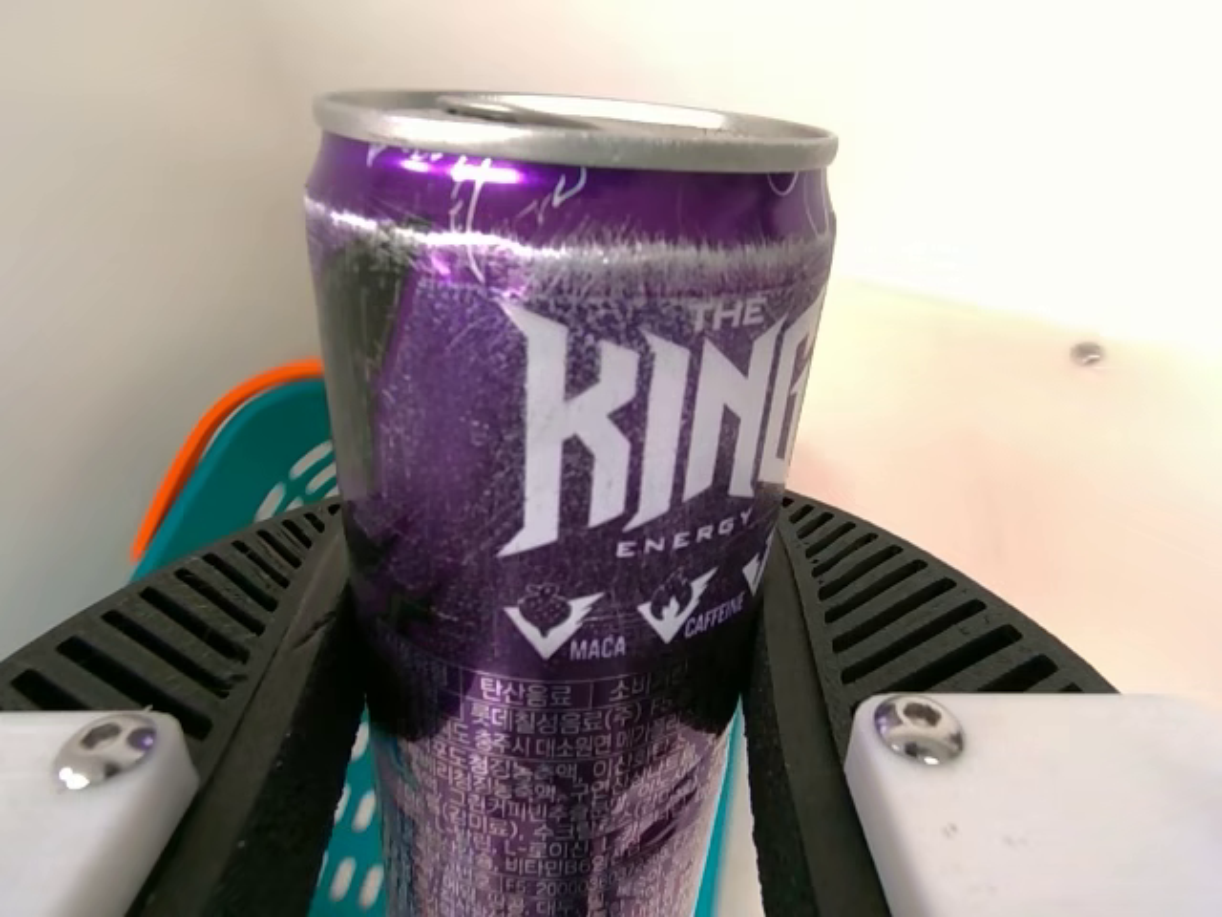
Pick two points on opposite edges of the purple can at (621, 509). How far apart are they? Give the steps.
Actual size ≈ 5.1 cm
Endpoints: (344, 502), (775, 513)
Size in pixels = √((775 − 344)² + (513 − 502)²) = 431 px
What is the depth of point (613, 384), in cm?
6.8
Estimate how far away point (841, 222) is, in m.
0.41
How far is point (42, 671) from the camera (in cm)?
7.8
